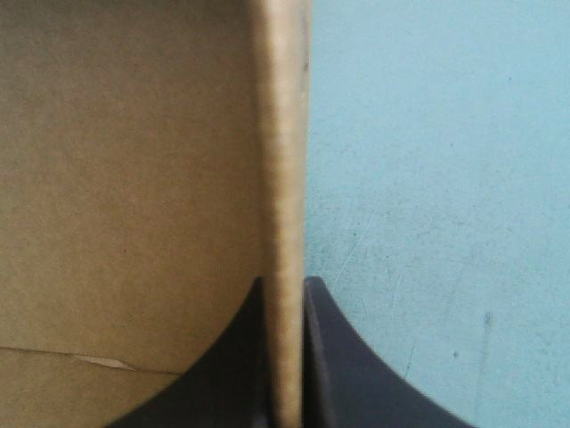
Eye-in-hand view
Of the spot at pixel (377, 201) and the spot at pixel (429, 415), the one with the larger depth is the spot at pixel (377, 201).
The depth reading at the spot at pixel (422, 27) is 41.8 cm.
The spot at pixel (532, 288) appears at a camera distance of 34.9 cm.
